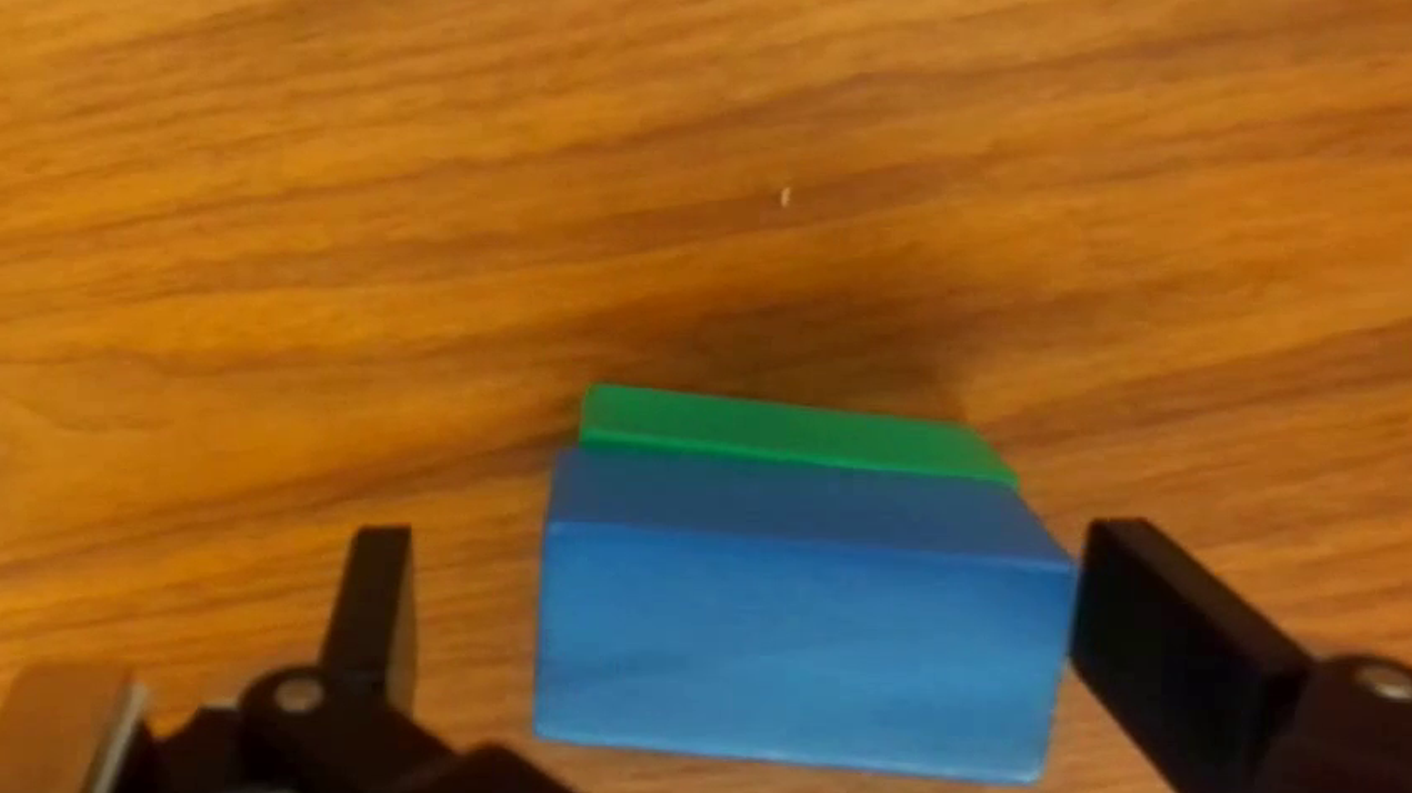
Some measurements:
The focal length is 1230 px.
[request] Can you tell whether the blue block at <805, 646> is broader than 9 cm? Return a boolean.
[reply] false
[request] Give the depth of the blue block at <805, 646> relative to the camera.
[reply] approximately 0.153 m
